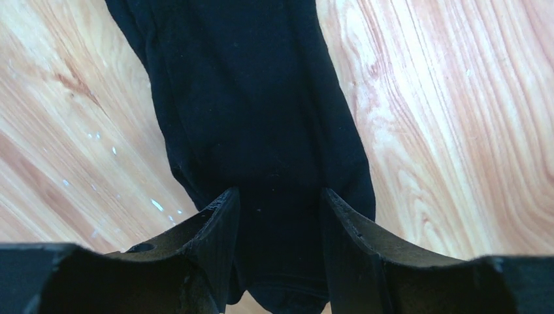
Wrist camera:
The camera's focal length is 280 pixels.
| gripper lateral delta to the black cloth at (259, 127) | 1.0 centimetres left |
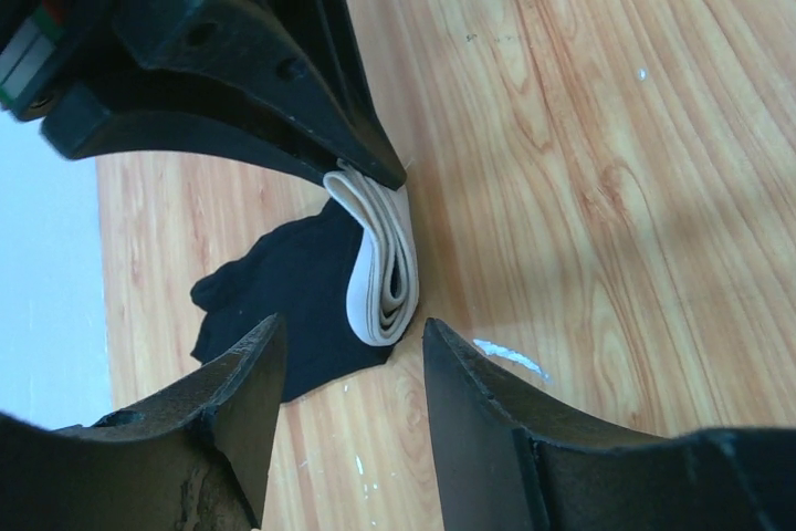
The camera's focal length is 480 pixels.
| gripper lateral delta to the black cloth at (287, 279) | 3.9 centimetres left |
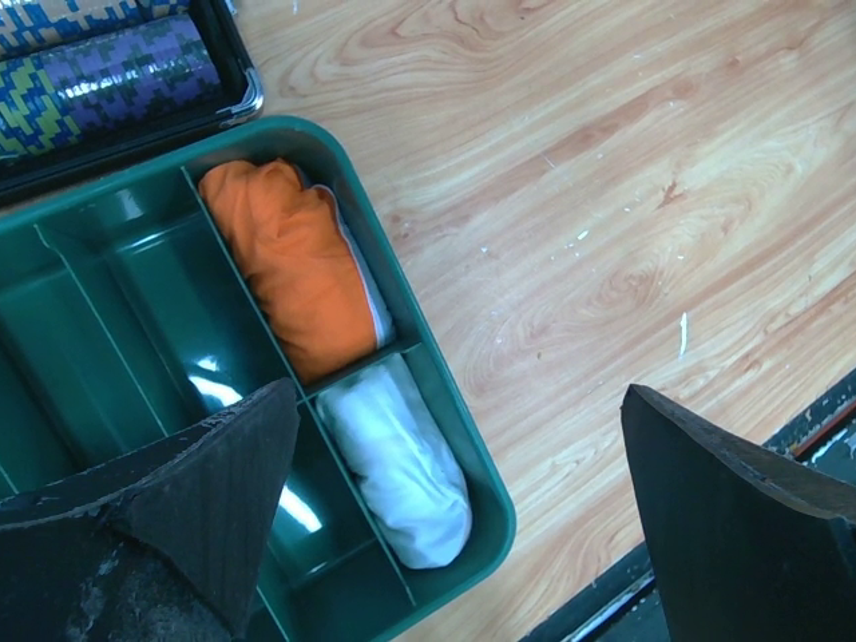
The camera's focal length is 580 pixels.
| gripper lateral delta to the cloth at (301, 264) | 7.3 centimetres left |
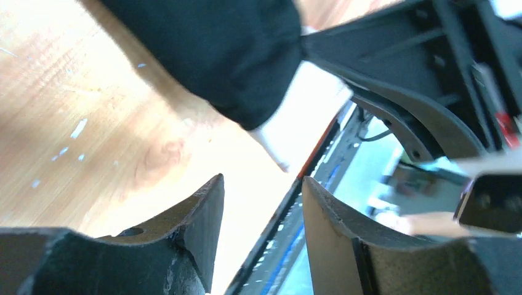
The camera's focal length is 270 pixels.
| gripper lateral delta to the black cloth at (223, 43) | 1.7 centimetres left |
